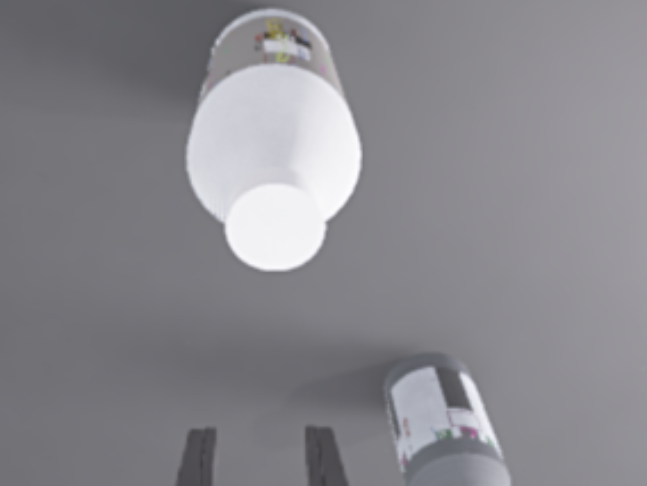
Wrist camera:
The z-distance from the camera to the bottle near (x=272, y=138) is 22 centimetres.
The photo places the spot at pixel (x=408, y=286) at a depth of 42 centimetres.
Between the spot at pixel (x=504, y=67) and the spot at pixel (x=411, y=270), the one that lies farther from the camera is the spot at pixel (x=411, y=270).
